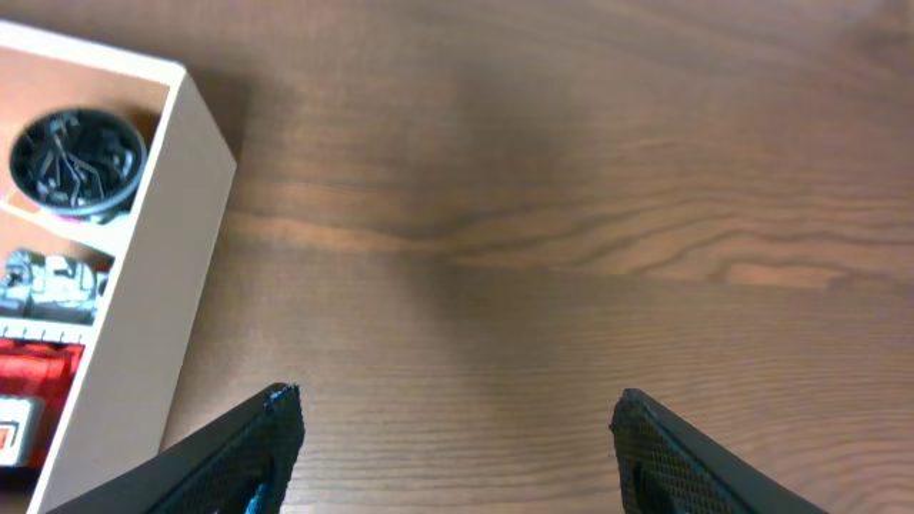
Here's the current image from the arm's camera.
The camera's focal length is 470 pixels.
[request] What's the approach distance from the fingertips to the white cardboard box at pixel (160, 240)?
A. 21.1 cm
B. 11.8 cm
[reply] B
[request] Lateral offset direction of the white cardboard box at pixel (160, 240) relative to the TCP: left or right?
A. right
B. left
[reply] B
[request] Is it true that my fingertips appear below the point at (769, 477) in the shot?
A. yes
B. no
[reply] B
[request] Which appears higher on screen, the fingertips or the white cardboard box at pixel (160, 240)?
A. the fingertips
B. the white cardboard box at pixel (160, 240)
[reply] B
